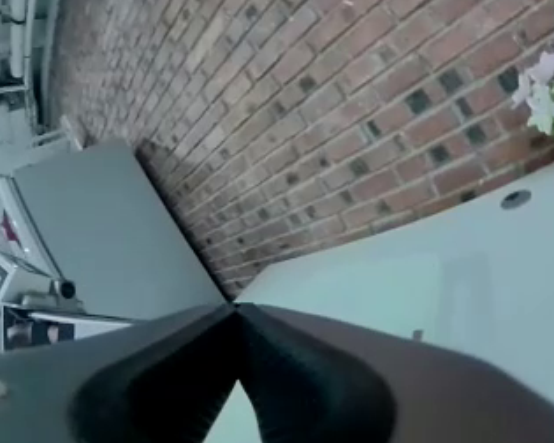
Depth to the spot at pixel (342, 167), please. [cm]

It's about 65.2 centimetres away.

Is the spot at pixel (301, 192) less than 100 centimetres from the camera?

Yes.

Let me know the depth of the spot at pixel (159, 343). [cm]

7.8 centimetres.

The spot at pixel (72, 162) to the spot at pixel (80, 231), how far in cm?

27.8 centimetres or so.

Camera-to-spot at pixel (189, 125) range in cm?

85.1 centimetres.

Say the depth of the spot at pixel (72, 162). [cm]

81.9 centimetres or so.

